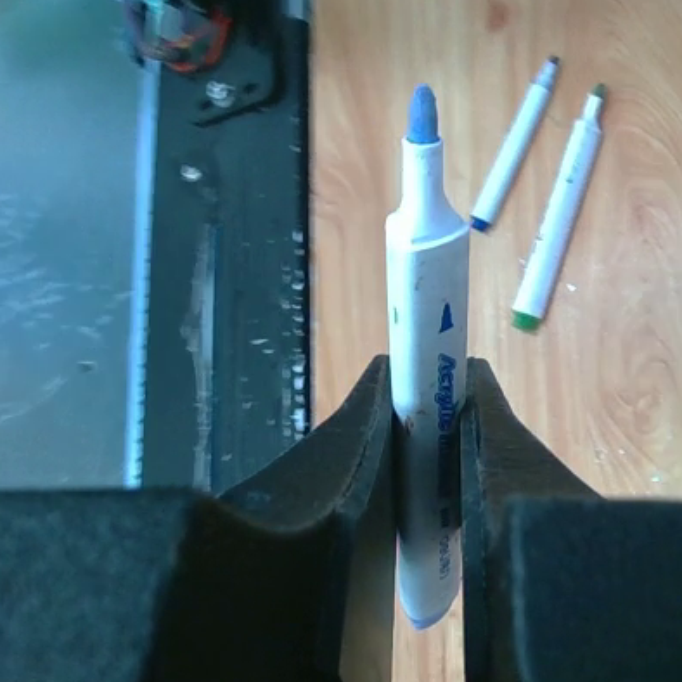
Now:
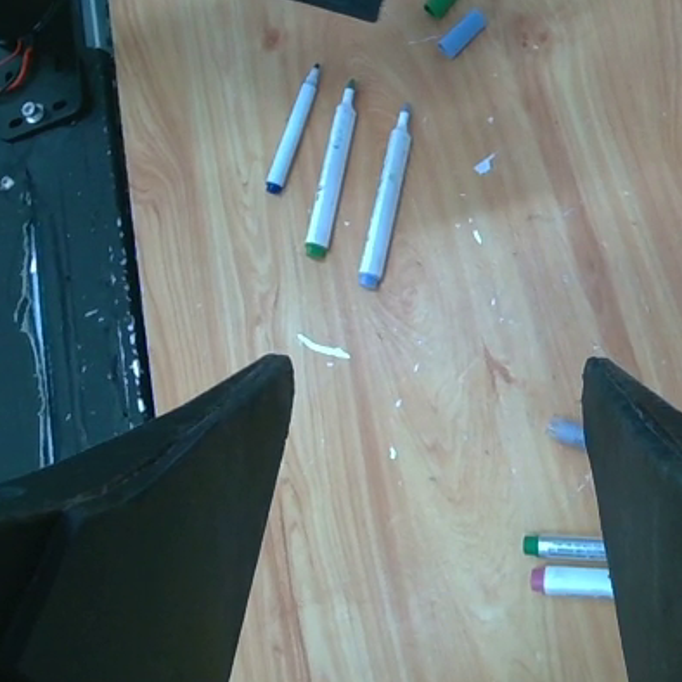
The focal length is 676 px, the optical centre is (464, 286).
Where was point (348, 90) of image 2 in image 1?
[594, 99]
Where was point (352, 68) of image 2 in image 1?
[602, 66]
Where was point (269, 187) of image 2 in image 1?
[474, 222]
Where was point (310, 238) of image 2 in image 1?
[520, 303]
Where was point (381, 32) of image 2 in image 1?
[650, 14]
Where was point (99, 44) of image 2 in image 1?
[298, 13]
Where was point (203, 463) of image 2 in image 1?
on the gripper
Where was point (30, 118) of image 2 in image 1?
[221, 101]
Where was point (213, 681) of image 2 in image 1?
on the gripper
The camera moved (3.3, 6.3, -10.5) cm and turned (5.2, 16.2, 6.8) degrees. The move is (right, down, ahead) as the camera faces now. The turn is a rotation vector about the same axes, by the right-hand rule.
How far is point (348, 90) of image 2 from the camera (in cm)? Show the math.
Match in image 1: (594, 99)
Lens distortion: small
Without the rotation = (594, 99) rotated by (-5.2, -16.2, -6.8) degrees = (382, 163)
Shift in y = 163 - 90 = 73 px
Pixels from centre = 163 - 286 = -123 px
Depth = (focal length × move down - pixels from centre × move ahead) / shift = (676 × 6.3 - (-123) × (-10.5)) / 73 = (4258.8 - 1291.5) / 73 = 2967.3 / 73 = 40.6 cm
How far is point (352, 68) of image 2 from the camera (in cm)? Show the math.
Match in image 1: (602, 66)
Lens distortion: small
Without the rotation = (602, 66) rotated by (-5.2, -16.2, -6.8) degrees = (386, 131)
Shift in y = 131 - 68 = 63 px
Pixels from centre = 131 - 286 = -155 px
Depth = (focal length × move down - pixels from centre × move ahead) / shift = (676 × 6.3 - (-155) × (-10.5)) / 63 = (4258.8 - 1627.5) / 63 = 2631.3 / 63 = 41.8 cm
